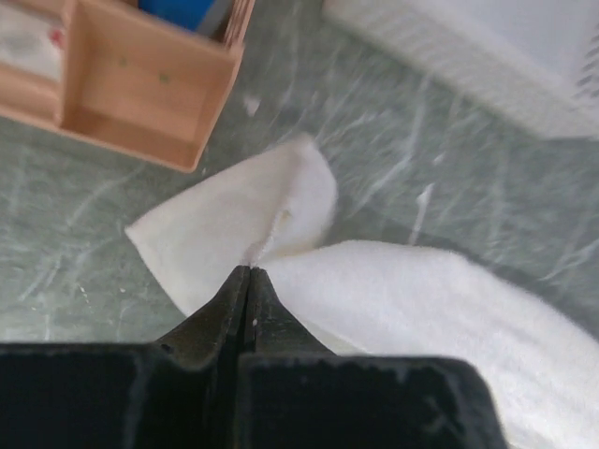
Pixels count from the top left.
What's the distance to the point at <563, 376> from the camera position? Depth: 408mm.
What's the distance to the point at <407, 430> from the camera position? Depth: 31mm.
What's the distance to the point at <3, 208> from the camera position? Depth: 248mm.
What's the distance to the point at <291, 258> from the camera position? Depth: 315mm.
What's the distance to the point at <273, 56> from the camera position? Depth: 308mm.
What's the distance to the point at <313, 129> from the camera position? Depth: 327mm.
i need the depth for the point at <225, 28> 282mm or so.
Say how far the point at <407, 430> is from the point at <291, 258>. Looks like 285mm.
